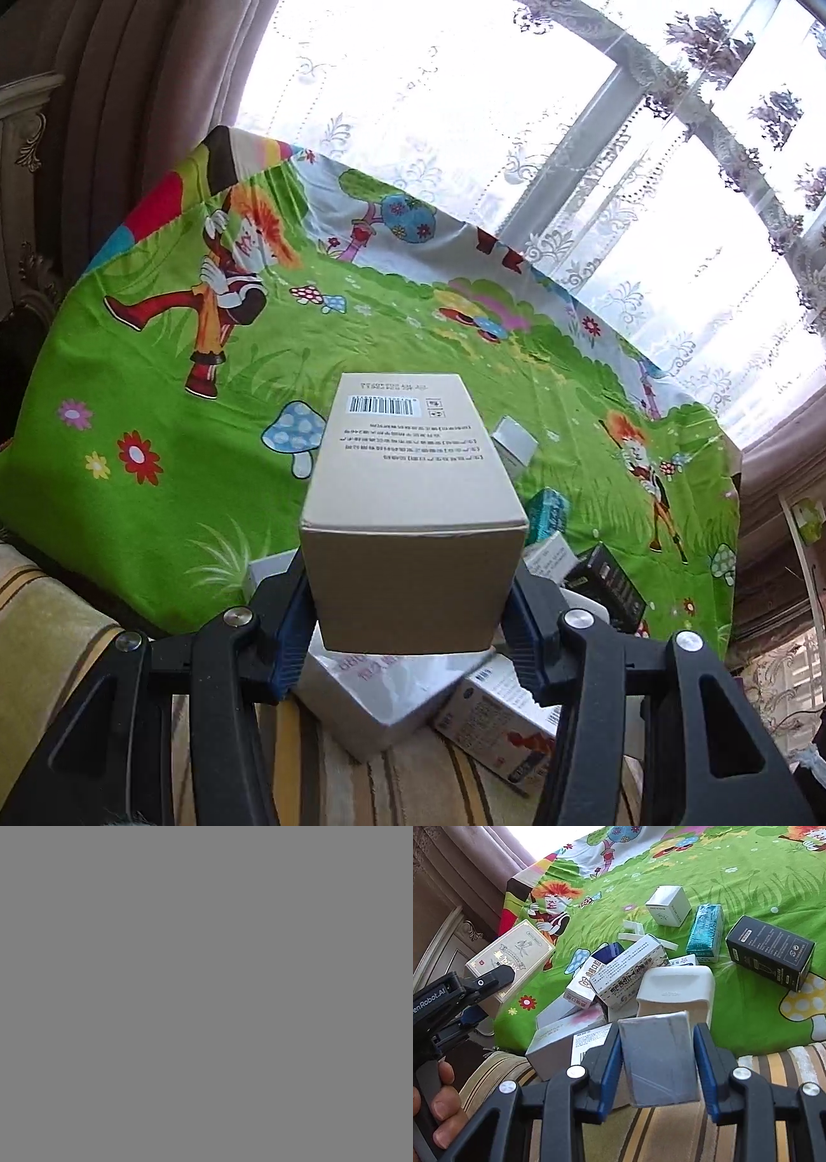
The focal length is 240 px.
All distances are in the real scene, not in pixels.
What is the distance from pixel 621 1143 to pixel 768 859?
41.4 centimetres

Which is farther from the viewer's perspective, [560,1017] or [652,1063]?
[560,1017]

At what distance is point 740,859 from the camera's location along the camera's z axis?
12.09 inches

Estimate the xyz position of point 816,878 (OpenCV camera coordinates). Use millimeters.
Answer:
(268, -156, 210)

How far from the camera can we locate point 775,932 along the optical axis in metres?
0.178

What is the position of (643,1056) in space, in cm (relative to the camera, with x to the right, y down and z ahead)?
(1.0, 2.8, 10.5)

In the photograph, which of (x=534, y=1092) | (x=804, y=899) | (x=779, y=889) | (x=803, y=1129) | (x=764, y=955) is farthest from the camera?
(x=779, y=889)

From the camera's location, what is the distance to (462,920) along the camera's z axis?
66.1 cm

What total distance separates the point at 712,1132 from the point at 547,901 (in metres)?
0.547

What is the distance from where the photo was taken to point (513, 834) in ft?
2.102

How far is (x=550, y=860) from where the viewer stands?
1.867 feet

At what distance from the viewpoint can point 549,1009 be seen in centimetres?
29.6

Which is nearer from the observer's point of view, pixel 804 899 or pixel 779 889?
pixel 804 899

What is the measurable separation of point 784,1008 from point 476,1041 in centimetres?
81.2

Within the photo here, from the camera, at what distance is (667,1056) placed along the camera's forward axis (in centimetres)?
10.2

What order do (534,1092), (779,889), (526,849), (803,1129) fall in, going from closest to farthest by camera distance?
1. (803,1129)
2. (534,1092)
3. (779,889)
4. (526,849)

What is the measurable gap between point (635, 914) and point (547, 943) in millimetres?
179

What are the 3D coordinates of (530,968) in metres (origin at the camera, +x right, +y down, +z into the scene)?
(-0.088, -0.023, 0.220)

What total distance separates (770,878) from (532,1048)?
14.59 inches

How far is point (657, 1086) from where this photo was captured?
0.101 meters

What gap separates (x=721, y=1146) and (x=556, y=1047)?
163 mm

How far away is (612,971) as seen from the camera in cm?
21.0

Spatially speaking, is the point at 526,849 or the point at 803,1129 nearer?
the point at 803,1129
